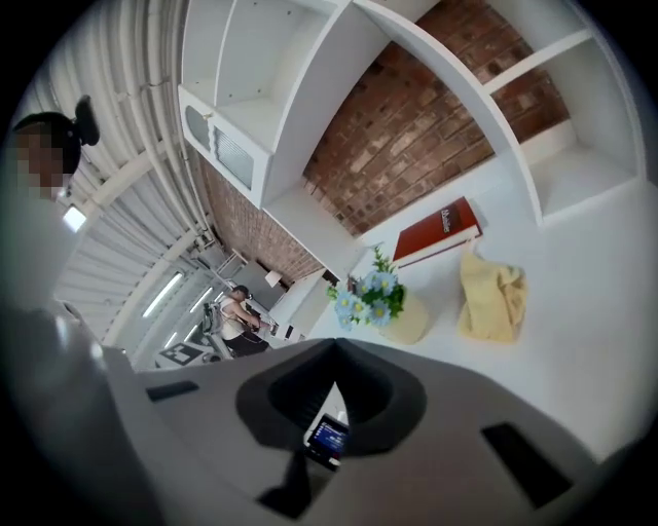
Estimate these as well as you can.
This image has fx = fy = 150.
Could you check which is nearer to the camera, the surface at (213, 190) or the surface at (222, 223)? surface at (213, 190)
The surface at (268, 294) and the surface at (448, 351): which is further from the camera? surface at (268, 294)
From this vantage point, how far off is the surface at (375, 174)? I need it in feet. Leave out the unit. 1.9
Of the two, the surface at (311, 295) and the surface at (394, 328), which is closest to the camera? surface at (394, 328)
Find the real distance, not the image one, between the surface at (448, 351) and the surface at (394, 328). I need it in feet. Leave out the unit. 0.3
